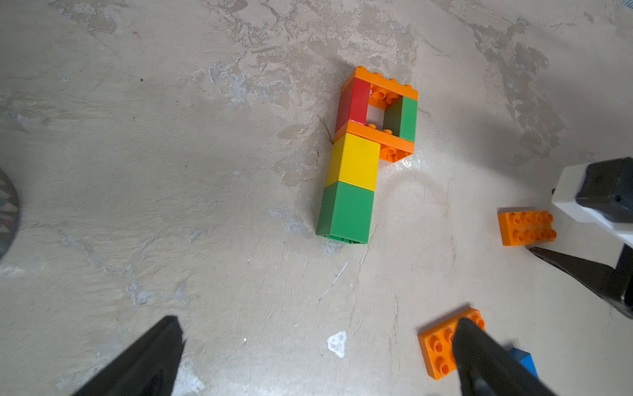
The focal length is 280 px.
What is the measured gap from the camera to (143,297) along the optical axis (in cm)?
19.3

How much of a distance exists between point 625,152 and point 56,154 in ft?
2.087

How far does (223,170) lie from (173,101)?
0.064 m

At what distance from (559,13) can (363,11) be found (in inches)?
13.21

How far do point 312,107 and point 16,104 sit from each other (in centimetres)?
21.0

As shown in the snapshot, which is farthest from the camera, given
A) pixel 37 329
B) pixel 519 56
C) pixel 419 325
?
pixel 519 56

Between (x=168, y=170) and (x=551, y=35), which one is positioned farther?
(x=551, y=35)

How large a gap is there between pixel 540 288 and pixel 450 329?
0.128 metres

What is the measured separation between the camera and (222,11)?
23.8 cm

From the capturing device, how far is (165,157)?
0.685 ft

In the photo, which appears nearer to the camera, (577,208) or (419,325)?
(577,208)

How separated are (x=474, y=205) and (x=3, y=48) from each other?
0.405 metres

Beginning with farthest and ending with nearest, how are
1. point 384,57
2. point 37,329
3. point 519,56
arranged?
1. point 519,56
2. point 384,57
3. point 37,329

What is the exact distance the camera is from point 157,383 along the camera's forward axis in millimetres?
87

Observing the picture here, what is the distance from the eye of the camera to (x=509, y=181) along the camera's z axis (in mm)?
306

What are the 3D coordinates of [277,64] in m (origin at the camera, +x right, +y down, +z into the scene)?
(-0.036, -0.114, 0.246)

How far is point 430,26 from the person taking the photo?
0.309m

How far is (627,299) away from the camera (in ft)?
0.717

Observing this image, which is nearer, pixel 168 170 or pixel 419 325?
pixel 168 170

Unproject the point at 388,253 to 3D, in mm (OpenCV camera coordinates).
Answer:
(63, 45, 251)

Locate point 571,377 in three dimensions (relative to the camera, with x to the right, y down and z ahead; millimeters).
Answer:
(254, 166, 291)

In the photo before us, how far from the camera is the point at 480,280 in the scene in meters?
0.275

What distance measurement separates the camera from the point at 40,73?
193 mm
